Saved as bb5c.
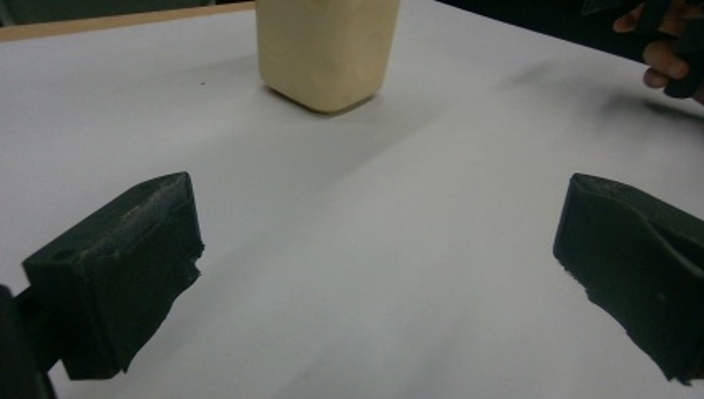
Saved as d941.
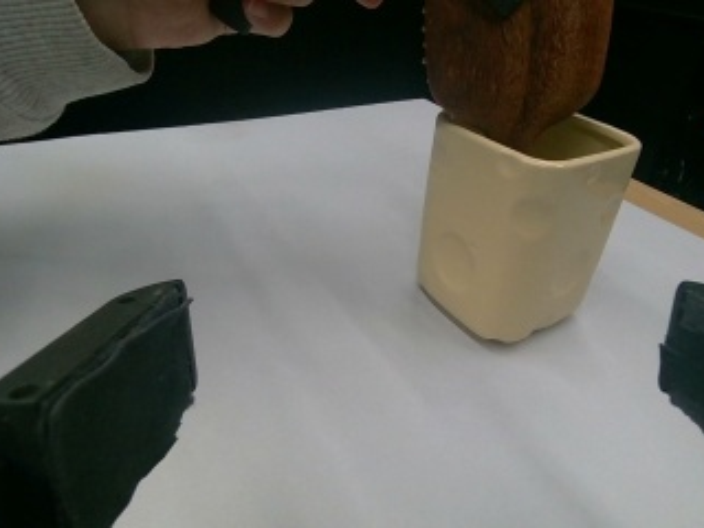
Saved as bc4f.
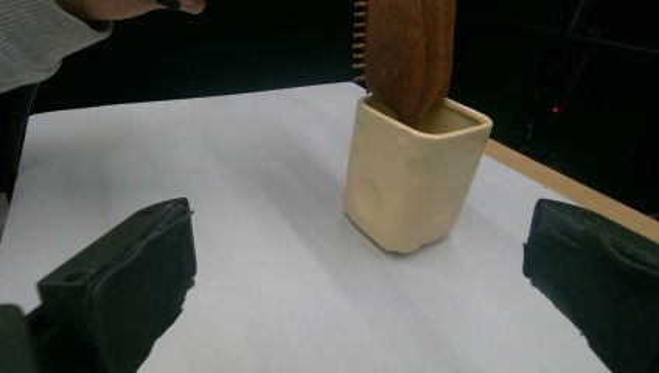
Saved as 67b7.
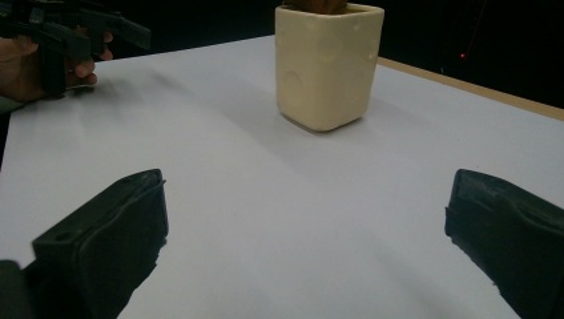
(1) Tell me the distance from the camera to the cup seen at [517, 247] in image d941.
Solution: Its depth is about 215 mm.
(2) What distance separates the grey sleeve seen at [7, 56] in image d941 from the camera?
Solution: I'd estimate 219 mm.
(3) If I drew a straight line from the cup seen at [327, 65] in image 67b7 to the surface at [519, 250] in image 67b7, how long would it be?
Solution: 207 mm or so.
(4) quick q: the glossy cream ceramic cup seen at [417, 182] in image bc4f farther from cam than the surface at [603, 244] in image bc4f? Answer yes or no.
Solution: Yes.
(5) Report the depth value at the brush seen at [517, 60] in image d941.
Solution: Depth: 200 mm.
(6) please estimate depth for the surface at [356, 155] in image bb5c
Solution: About 232 mm from the camera.
